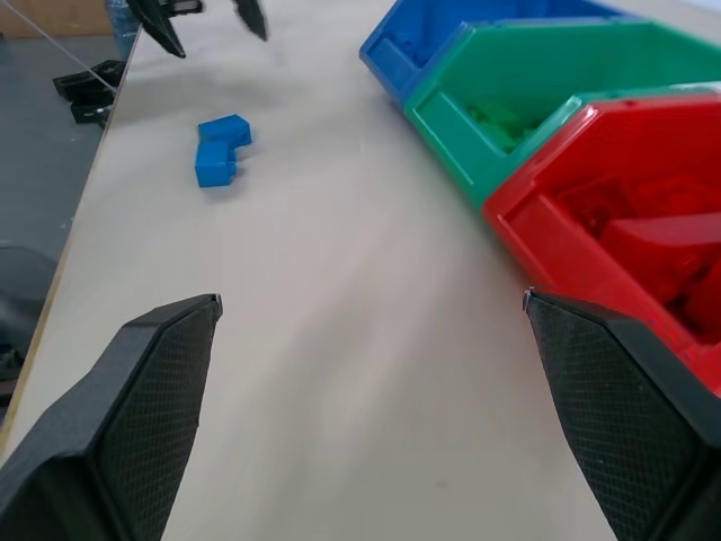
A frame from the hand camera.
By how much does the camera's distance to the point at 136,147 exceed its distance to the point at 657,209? 105mm
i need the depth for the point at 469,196 229mm
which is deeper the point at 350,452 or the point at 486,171 The point at 486,171
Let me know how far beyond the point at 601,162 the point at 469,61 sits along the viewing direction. 77mm
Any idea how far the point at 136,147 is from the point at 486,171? 233mm
